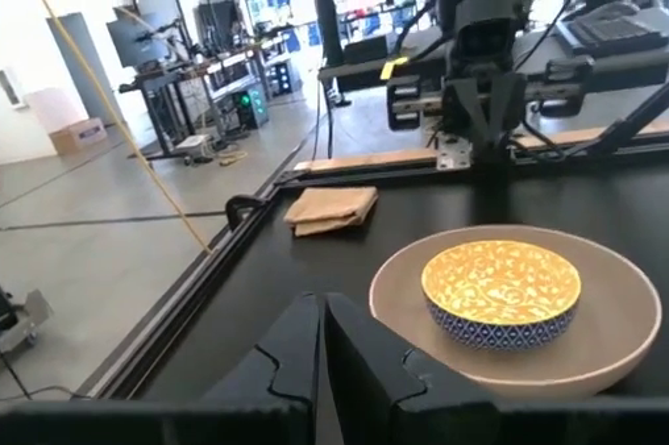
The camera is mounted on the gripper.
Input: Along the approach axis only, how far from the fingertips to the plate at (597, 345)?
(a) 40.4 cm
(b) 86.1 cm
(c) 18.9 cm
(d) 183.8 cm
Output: (c) 18.9 cm
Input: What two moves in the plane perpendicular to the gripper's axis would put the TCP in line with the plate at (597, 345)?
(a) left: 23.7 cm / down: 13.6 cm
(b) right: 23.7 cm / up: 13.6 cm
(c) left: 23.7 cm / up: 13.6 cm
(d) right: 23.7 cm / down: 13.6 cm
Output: (d) right: 23.7 cm / down: 13.6 cm
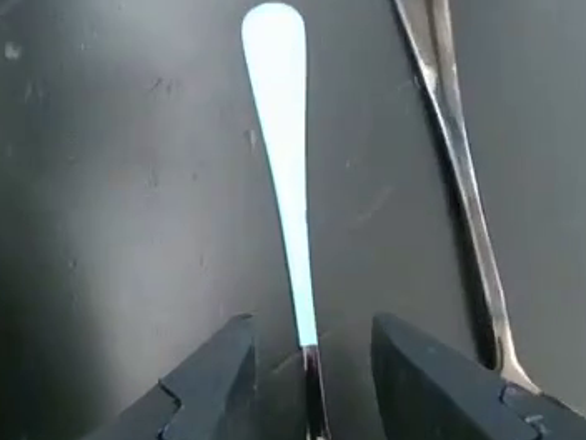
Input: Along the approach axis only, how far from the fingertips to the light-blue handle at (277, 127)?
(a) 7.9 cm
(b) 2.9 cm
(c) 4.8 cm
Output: (c) 4.8 cm
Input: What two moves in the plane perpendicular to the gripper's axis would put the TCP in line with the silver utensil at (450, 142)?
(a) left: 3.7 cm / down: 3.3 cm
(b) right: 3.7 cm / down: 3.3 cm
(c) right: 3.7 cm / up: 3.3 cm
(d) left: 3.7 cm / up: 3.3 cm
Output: (c) right: 3.7 cm / up: 3.3 cm
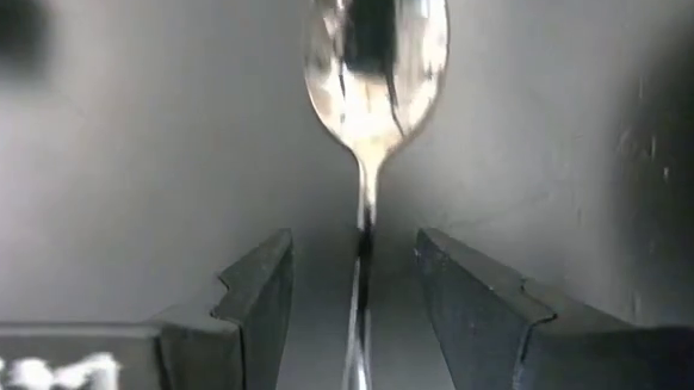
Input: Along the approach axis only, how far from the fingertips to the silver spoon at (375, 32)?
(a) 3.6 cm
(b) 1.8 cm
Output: (a) 3.6 cm
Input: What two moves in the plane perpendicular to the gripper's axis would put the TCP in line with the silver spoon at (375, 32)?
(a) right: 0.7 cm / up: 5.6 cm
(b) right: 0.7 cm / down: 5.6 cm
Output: (a) right: 0.7 cm / up: 5.6 cm
